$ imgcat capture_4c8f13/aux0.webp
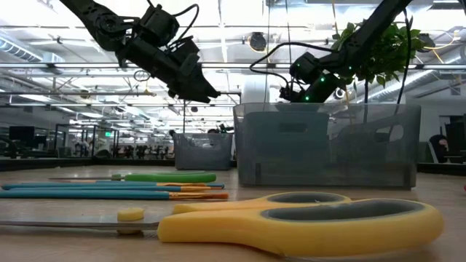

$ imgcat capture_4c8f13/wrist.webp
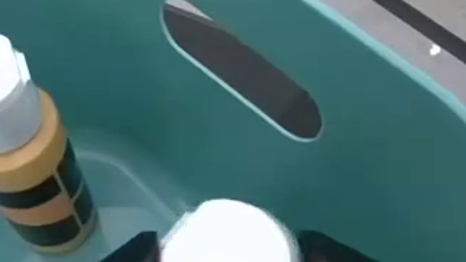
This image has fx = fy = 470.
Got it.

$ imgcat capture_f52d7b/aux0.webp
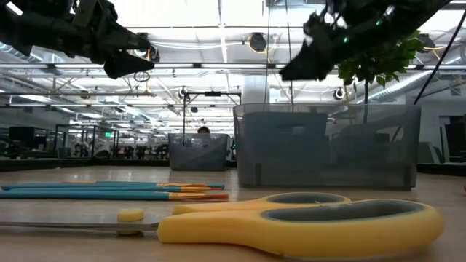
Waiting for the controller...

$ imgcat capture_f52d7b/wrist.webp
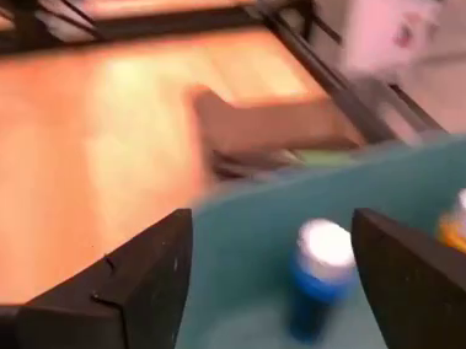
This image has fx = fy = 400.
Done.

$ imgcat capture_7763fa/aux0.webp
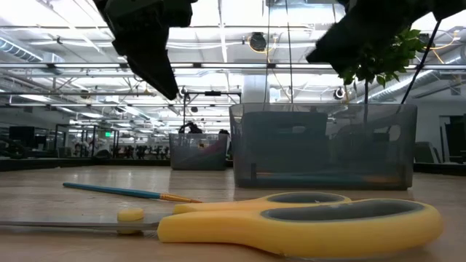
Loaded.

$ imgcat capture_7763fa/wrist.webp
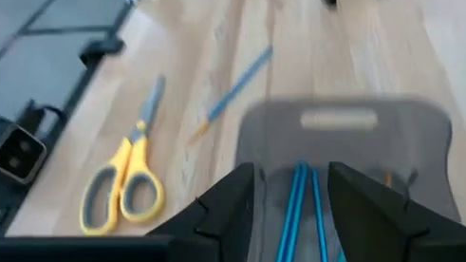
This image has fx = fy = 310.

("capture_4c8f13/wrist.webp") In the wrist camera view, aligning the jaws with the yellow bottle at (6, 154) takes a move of 0.060 m left and 0.014 m up.
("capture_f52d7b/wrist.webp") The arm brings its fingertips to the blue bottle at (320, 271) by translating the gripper 0.039 m right, 0.084 m down and 0.091 m forward.
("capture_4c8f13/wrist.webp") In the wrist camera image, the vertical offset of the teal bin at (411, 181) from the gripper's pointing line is 0.018 m up.
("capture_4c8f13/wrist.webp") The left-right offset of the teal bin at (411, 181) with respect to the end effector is 0.039 m right.
